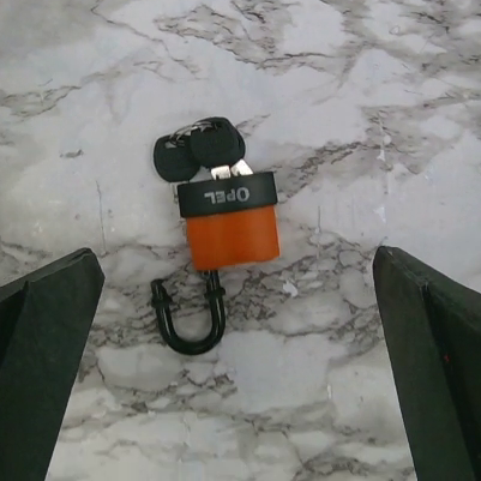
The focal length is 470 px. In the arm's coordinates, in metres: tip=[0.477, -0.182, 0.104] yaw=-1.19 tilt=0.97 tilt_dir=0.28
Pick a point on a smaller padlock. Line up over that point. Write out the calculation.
Smaller padlock: pixel (228, 214)
Going straight down, the gripper lands at: (220, 252)
Gap right in the picture ≈ 0.003 m
Gap up in the picture ≈ 0.017 m
Picture right, in the arm's axes = (cos(yaw), sin(yaw)) = (cos(-1.19), sin(-1.19)) = (0.372, -0.928)
Picture up, in the arm's axes = (-sin(yaw), cos(yaw)) = (0.928, 0.372)
Move = gap right × picture right + gap up × picture up = 0.003 × (0.372, -0.928) + 0.017 × (0.928, 0.372) = (0.017, 0.004) m
New position = tip + move = (0.477, -0.182) + (0.017, 0.004) = (0.494, -0.178) m
Length of the move = √(0.017² + 0.004²) = 0.017 m
Lined up before moving (within 0.02 m)? 0.017 < 0.02, so yes
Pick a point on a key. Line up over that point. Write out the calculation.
Key: pixel (175, 163)
Going straight down, the gripper lands at: (220, 252)
Gap right in the picture ≈ -0.022 m
Gap up in the picture ≈ 0.043 m
Picture right, in the arm's axes = (cos(yaw), sin(yaw)) = (cos(-1.19), sin(-1.19)) = (0.372, -0.928)
Picture up, in the arm's axes = (-sin(yaw), cos(yaw)) = (0.928, 0.372)
Move = gap right × picture right + gap up × picture up = -0.022 × (0.372, -0.928) + 0.043 × (0.928, 0.372) = (0.032, 0.036) m
New position = tip + move = (0.477, -0.182) + (0.032, 0.036) = (0.509, -0.146) m
Length of the move = √(0.032² + 0.036²) = 0.048 m
Lined up before moving (within 0.02 m)? 0.048 ≥ 0.02, so no
